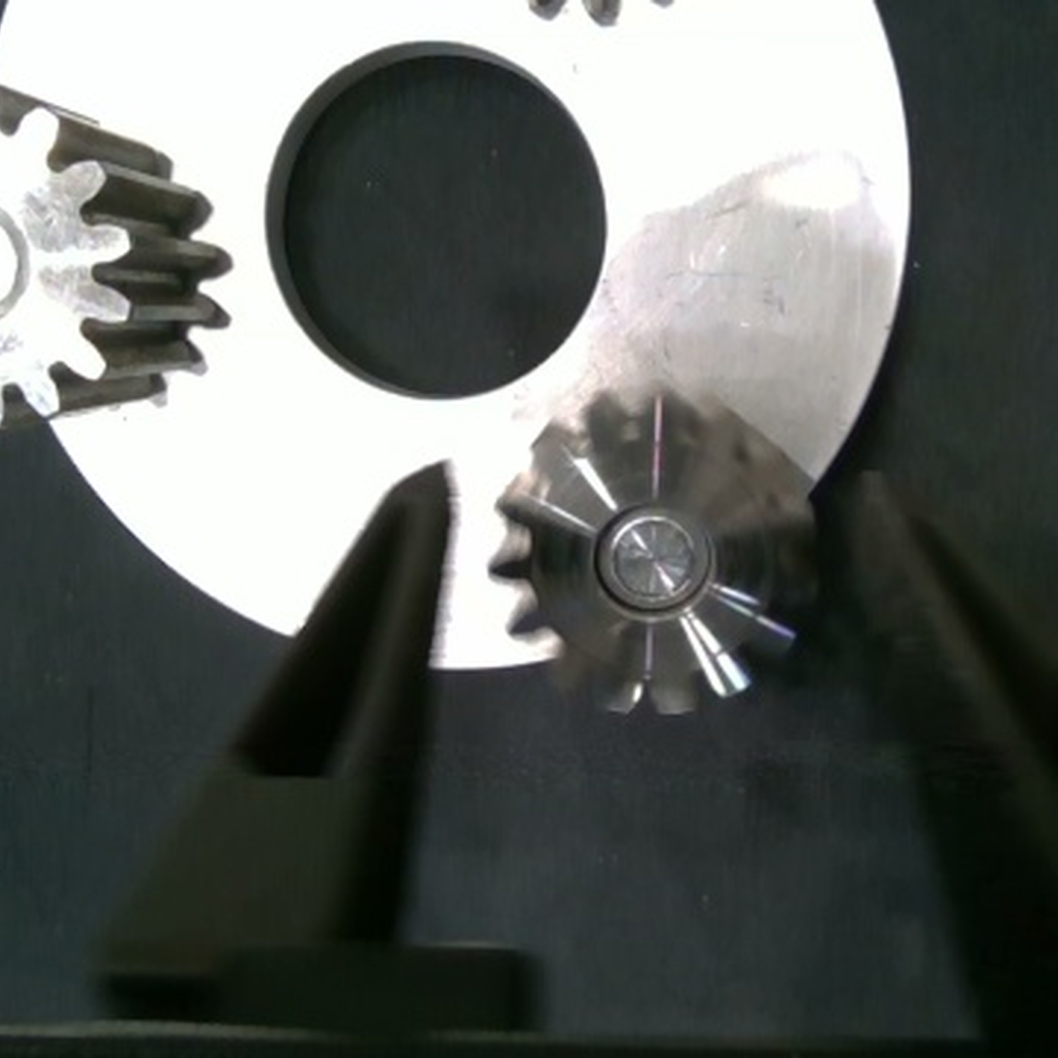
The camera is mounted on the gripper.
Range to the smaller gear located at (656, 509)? Roughly 11.3 cm from the viewpoint.
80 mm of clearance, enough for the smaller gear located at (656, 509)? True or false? true
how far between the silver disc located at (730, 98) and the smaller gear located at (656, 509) I get 6.6 cm.
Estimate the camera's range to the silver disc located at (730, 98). The camera is 13.8 cm from the silver disc located at (730, 98).
